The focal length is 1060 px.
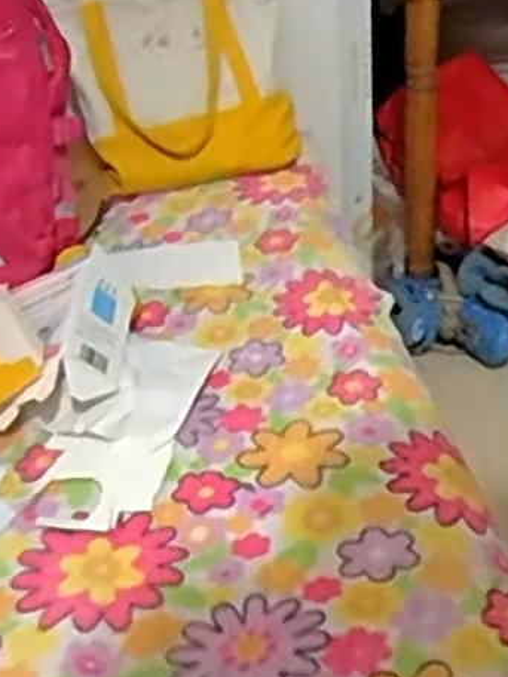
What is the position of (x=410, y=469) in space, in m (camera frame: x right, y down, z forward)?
(0.137, 0.116, 0.950)

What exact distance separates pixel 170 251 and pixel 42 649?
0.612 metres

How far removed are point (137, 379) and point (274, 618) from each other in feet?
0.994

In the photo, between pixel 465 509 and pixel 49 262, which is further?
pixel 49 262

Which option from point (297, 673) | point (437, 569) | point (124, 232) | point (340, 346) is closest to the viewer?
point (297, 673)

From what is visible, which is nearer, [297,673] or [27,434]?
[297,673]

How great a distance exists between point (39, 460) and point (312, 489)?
254 millimetres

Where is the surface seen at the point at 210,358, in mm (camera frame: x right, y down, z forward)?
(-44, 20, 1064)

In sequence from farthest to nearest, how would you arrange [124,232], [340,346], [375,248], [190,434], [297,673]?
[375,248] > [124,232] > [340,346] > [190,434] > [297,673]

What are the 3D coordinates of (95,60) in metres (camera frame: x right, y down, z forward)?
(-0.212, -0.373, 1.403)

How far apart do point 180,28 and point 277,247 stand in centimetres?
38.4

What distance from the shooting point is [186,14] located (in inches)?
58.13

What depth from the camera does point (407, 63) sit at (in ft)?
5.794

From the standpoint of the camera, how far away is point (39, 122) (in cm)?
112.9

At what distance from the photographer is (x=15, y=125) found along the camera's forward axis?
111.6 cm

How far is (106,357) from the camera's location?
1019 millimetres

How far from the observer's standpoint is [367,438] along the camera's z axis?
39.03 inches

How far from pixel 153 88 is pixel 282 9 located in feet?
0.753

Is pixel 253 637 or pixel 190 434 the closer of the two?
pixel 253 637

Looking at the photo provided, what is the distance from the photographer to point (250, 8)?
57.81 inches

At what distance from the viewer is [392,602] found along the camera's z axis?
821mm

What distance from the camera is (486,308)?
1800mm

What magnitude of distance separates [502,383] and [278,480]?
39.22 inches
